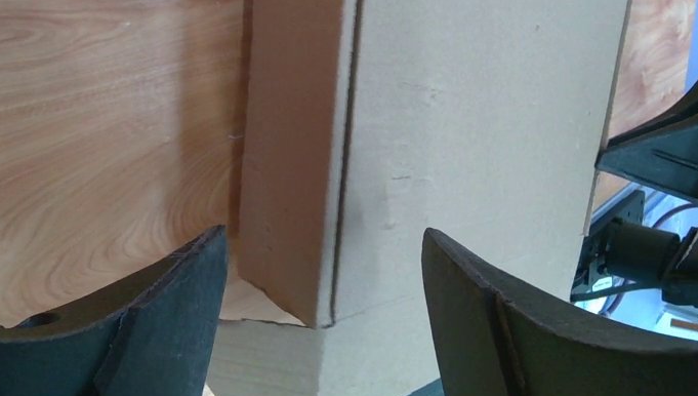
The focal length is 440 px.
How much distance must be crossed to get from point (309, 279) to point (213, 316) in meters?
0.04

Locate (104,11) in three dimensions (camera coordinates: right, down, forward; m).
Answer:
(-0.091, -0.069, 0.156)

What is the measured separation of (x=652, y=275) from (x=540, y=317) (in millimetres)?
484

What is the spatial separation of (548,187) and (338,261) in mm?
174

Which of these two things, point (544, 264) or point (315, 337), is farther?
point (544, 264)

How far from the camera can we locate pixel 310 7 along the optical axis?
6.05 inches

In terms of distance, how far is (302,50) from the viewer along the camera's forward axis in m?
0.16

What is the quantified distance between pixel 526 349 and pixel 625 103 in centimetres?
51.9

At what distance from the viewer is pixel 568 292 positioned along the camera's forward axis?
34.3 centimetres

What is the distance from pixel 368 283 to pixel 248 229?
5.5cm

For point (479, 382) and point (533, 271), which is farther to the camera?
point (533, 271)

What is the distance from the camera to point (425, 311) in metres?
0.21

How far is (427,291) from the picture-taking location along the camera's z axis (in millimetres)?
142

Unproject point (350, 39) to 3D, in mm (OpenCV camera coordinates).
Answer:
(0, -53, 146)

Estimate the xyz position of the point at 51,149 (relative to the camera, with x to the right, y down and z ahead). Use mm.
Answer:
(-109, -18, 155)

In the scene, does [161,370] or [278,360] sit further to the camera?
[278,360]

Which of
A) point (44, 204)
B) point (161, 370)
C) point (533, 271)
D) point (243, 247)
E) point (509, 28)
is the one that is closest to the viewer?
point (161, 370)

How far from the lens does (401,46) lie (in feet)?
0.53

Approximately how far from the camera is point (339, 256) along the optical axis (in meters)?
0.16

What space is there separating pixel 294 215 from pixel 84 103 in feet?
0.29

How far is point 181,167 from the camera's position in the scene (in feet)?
0.62

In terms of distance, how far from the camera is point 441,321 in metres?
0.12

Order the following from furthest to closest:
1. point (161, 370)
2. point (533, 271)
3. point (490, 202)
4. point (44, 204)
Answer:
point (533, 271), point (490, 202), point (44, 204), point (161, 370)
